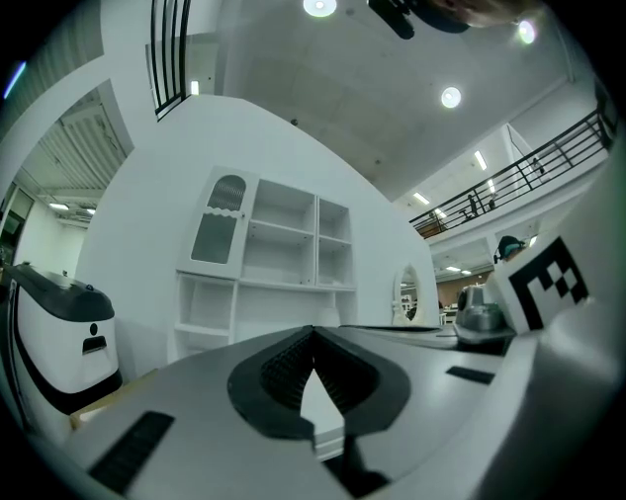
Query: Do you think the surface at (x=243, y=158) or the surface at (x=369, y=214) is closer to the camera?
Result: the surface at (x=243, y=158)
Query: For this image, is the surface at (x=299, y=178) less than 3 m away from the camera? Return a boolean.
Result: true
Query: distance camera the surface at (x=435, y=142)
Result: 3.25 m
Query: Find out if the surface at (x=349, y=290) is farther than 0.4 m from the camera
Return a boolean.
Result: true
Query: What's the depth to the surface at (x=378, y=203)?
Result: 1.85 m
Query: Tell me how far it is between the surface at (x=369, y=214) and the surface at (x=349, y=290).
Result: 1.09 m
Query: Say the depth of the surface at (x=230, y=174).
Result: 0.79 m
